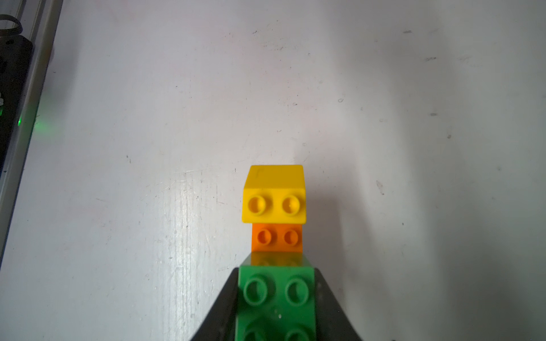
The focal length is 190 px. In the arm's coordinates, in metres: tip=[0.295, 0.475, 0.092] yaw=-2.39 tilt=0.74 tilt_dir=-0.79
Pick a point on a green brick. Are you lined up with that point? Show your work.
Green brick: pixel (276, 297)
Where the gripper would land if lowered straight down: (274, 277)
Error right in the picture ≈ 0.002 m
Error up in the picture ≈ -0.003 m
Picture right, in the arm's axes = (cos(yaw), sin(yaw)) = (cos(-2.39), sin(-2.39)) = (-0.731, -0.683)
Picture up, in the arm's axes = (-sin(yaw), cos(yaw)) = (0.683, -0.731)
Move = error right × picture right + error up × picture up = 0.002 × (-0.731, -0.683) + (-0.003) × (0.683, -0.731) = (-0.004, 0.001) m
New position = tip + move = (0.295, 0.475) + (-0.004, 0.001) = (0.291, 0.476) m
Distance to move = √((-0.004)² + 0.001²) = 0.004 m
Lined up (within 0.02 m)? 0.004 < 0.02, so yes
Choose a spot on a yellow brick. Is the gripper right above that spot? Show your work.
Yellow brick: pixel (273, 192)
Where the gripper would land if lowered straight down: (274, 277)
Error right in the picture ≈ 0.000 m
Error up in the picture ≈ 0.038 m
Picture right, in the arm's axes = (cos(yaw), sin(yaw)) = (cos(-2.39), sin(-2.39)) = (-0.731, -0.683)
Picture up, in the arm's axes = (-sin(yaw), cos(yaw)) = (0.683, -0.731)
Move = error right × picture right + error up × picture up = 0.000 × (-0.731, -0.683) + 0.038 × (0.683, -0.731) = (0.026, -0.028) m
New position = tip + move = (0.295, 0.475) + (0.026, -0.028) = (0.321, 0.447) m
Distance to move = √(0.026² + (-0.028)²) = 0.038 m
Lined up (within 0.02 m)? 0.038 ≥ 0.02, so no
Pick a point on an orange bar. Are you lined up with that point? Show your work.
Orange bar: pixel (277, 237)
Where the gripper would land if lowered straight down: (274, 277)
Error right in the picture ≈ 0.002 m
Error up in the picture ≈ 0.018 m
Picture right, in the arm's axes = (cos(yaw), sin(yaw)) = (cos(-2.39), sin(-2.39)) = (-0.731, -0.683)
Picture up, in the arm's axes = (-sin(yaw), cos(yaw)) = (0.683, -0.731)
Move = error right × picture right + error up × picture up = 0.002 × (-0.731, -0.683) + 0.018 × (0.683, -0.731) = (0.011, -0.015) m
New position = tip + move = (0.295, 0.475) + (0.011, -0.015) = (0.306, 0.460) m
Distance to move = √(0.011² + (-0.015)²) = 0.019 m
Lined up (within 0.02 m)? 0.019 < 0.02, so yes
